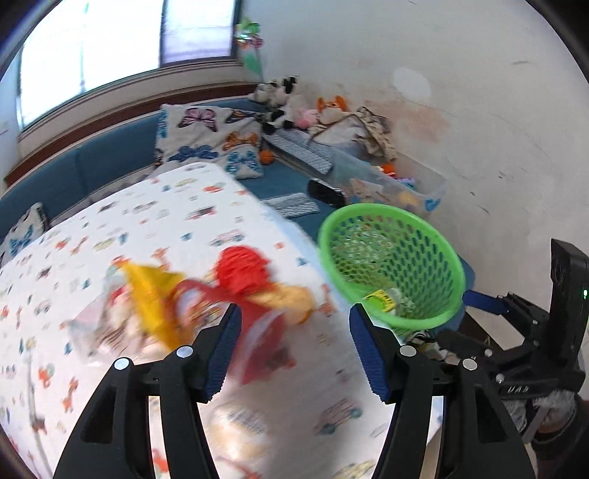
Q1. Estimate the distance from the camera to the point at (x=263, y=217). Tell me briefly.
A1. The camera is 38 cm from the point at (x=263, y=217).

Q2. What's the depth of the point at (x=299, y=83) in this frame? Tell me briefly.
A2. 103 cm from the camera.

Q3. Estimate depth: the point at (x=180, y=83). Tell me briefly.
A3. The point at (x=180, y=83) sits about 127 cm away.

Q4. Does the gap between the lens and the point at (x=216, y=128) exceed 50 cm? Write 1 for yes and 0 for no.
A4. 1

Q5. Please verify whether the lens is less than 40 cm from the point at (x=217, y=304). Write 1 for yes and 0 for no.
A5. 1

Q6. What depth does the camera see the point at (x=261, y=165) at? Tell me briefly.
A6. Looks like 112 cm.

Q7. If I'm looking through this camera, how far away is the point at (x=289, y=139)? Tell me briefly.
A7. 113 cm or so.

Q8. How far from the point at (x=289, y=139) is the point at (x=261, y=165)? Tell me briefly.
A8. It's about 22 cm.

